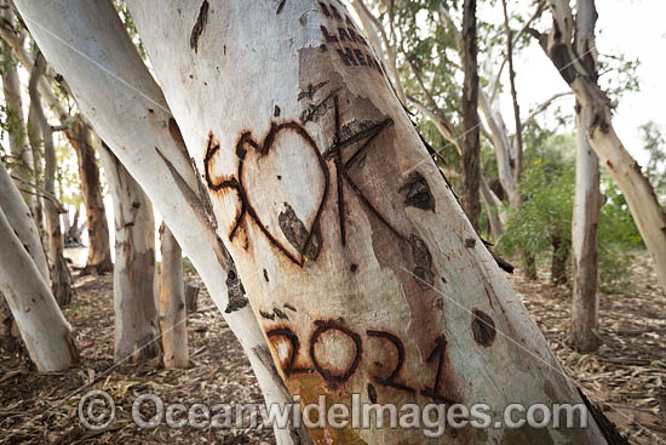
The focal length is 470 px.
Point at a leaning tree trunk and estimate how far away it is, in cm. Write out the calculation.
Pixel: (50, 188)
Opposite edges: (38, 57), (62, 304)
Size in pixels = √((62 − 38)² + (304 − 57)²) = 248 px
Actual size ≈ 180.2 cm
Depth = focal length × actual size / size in pixels = 470 × 180.2 / 248 = 341.5 cm
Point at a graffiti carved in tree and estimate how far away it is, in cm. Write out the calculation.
Pixel: (288, 216)
Opposite edges: (235, 216), (392, 124)
Size in pixels = √((392 − 235)² + (216 − 124)²) = 182 px
Actual size ≈ 23.7 cm
Depth = focal length × actual size / size in pixels = 470 × 23.7 / 182 = 61.2 cm
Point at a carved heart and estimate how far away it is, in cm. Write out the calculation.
Pixel: (280, 188)
Opposite edges: (267, 135), (302, 263)
Size in pixels = √((302 − 267)² + (263 − 135)²) = 133 px
Actual size ≈ 17.4 cm
Depth = focal length × actual size / size in pixels = 470 × 17.4 / 133 = 61.5 cm
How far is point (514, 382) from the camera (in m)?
0.592
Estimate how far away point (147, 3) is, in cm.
71.2
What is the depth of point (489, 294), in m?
0.623
